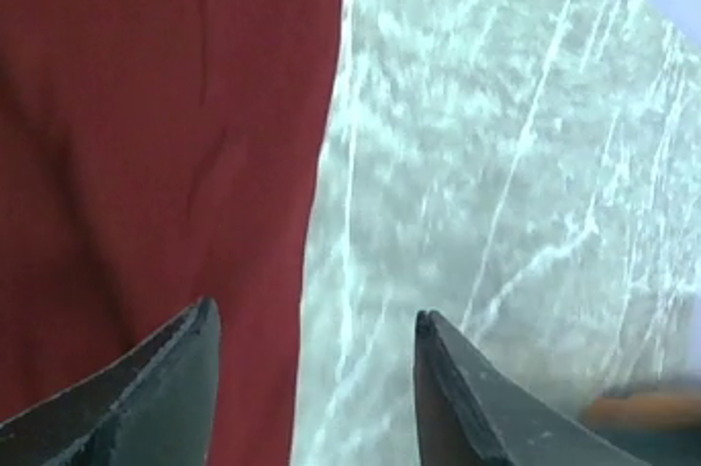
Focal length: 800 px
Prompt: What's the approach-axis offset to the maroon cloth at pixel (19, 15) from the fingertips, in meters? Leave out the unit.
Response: 0.16

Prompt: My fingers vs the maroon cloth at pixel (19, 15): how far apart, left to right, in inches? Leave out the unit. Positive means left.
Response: 4

